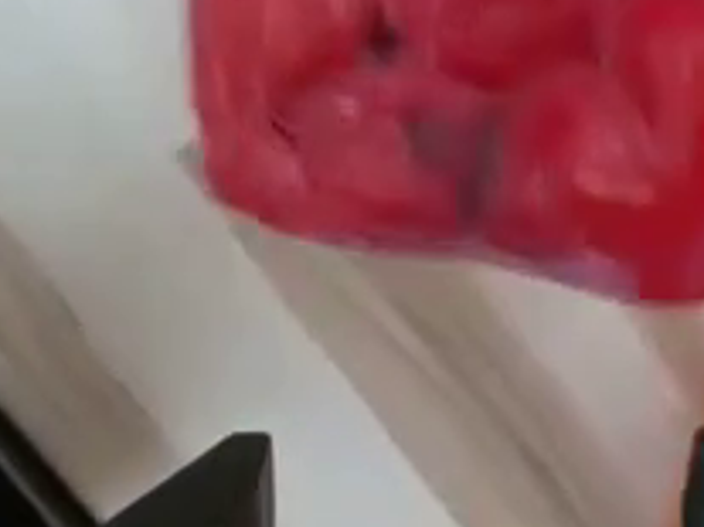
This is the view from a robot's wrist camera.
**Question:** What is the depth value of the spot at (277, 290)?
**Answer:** 17.9 cm.

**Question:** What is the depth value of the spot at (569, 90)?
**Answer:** 9.5 cm.

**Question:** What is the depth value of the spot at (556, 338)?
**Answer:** 17.3 cm.

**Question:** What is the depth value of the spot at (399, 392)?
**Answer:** 18.0 cm.

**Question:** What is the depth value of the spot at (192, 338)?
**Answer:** 18.4 cm.

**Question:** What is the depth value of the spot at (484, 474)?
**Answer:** 18.2 cm.

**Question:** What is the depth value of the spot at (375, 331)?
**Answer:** About 17.8 cm.

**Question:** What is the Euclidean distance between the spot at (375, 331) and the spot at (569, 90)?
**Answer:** Around 8.8 cm, point to point.

